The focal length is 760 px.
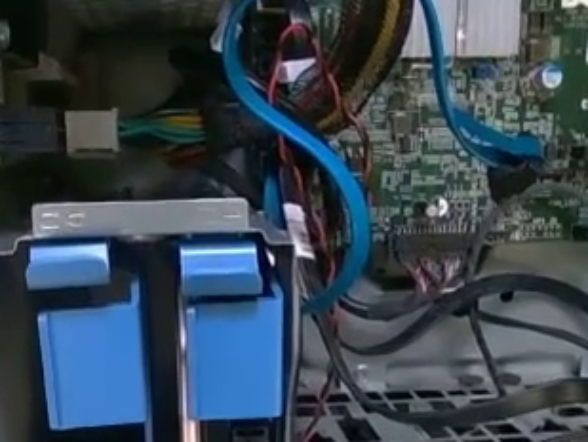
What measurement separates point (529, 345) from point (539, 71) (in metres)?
0.115

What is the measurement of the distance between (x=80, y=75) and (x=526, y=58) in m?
0.168

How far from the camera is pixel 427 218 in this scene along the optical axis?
1.013ft

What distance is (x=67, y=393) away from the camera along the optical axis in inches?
6.01

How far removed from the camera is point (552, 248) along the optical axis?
0.334 m

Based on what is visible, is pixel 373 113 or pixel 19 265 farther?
pixel 373 113

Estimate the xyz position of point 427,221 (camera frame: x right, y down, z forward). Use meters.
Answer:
(0.052, 0.001, 0.309)

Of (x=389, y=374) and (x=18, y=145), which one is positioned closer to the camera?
(x=18, y=145)

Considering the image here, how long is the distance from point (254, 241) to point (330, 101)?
0.094 m

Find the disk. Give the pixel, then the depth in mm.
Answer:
(233,336), 158 mm

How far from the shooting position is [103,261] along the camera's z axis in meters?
0.150

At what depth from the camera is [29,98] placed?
178 mm

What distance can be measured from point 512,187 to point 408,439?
10.8cm

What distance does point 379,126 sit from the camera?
30.1cm

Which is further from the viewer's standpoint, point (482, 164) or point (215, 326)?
point (482, 164)

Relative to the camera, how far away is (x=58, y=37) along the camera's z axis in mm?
200

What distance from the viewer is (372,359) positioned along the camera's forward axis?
324mm

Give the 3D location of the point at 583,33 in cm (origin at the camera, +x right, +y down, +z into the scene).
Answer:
(10.9, -7.1, 31.3)
